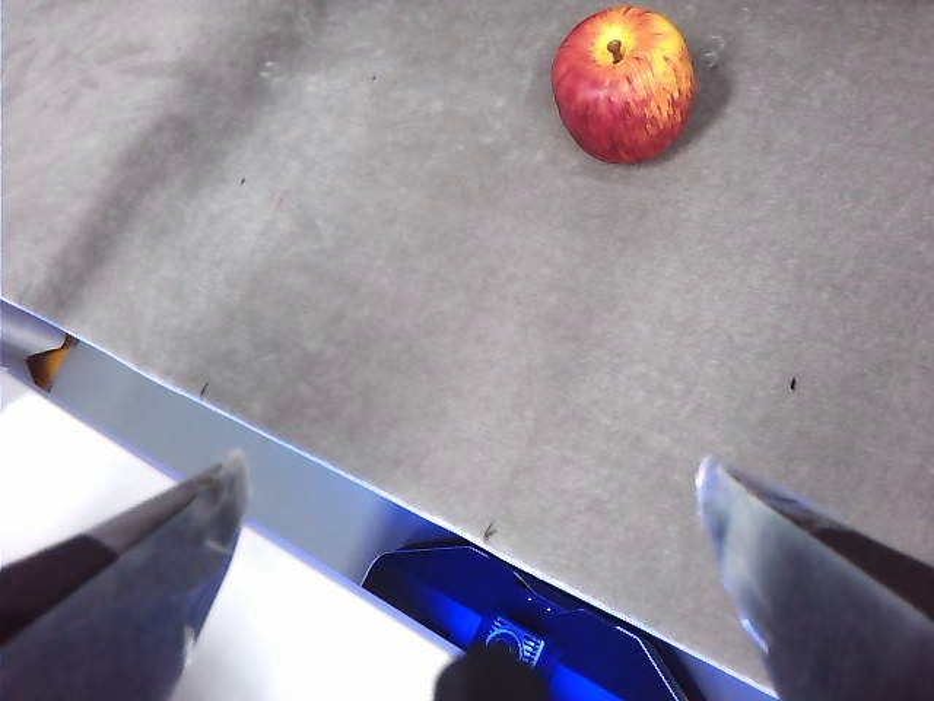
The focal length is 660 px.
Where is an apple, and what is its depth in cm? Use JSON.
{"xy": [620, 69], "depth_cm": 32.4}
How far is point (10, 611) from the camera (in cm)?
7.3
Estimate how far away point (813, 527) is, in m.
0.103
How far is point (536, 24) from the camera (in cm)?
43.5
